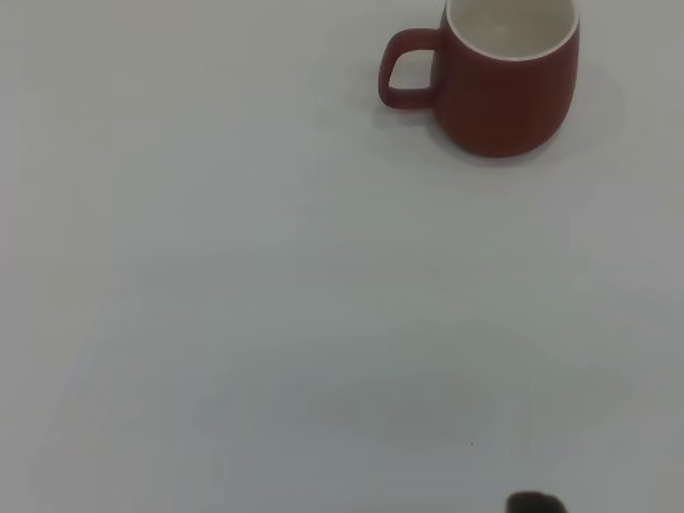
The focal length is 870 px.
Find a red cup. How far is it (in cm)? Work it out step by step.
Position in the image: (499, 93)
Opposite edges: (379, 78), (576, 78)
Size in the image = 576 − 379 = 197 px
Real size ≈ 12.1 cm
Distance from the camera = focal length × real size / size in the image = 870 × 12.1 / 197 = 53.4 cm
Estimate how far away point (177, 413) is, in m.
0.486
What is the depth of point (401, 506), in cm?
46.6
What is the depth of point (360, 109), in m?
0.583
